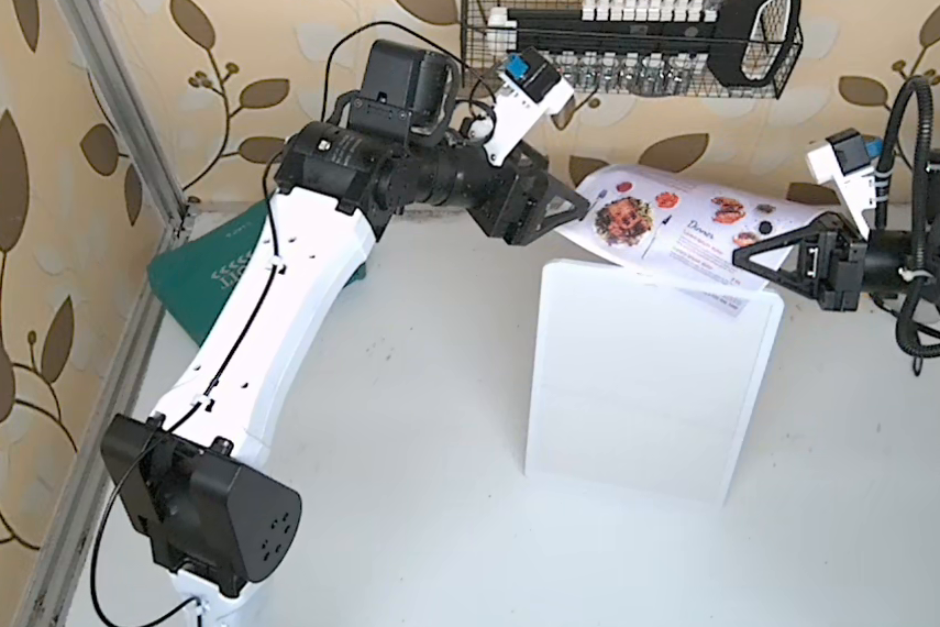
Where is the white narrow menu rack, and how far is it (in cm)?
(622, 356), 79.3 cm
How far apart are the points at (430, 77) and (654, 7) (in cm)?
33.2
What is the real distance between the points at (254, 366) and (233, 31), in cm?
69.2
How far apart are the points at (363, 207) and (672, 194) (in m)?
0.347
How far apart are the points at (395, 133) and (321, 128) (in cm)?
5.5
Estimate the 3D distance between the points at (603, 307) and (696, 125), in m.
0.476
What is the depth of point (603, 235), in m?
0.767
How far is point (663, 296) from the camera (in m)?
0.767
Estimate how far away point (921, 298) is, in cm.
64.1
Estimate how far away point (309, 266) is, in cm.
52.2
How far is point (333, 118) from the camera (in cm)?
60.5
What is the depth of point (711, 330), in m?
0.769
